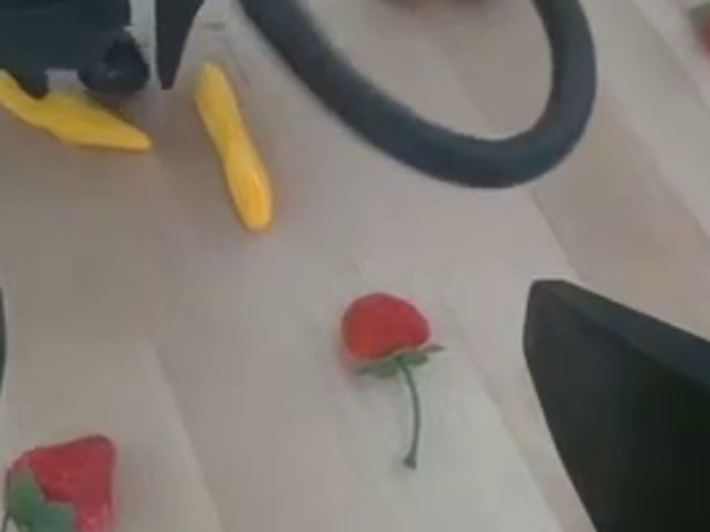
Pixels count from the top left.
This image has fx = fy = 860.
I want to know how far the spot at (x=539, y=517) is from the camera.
27.8 cm
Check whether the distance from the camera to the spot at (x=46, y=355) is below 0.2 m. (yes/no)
no
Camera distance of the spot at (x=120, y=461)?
26.4 cm
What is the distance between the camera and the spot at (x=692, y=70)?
34.3 cm
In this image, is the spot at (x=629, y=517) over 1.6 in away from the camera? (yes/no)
yes
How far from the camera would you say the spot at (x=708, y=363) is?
8.9 cm
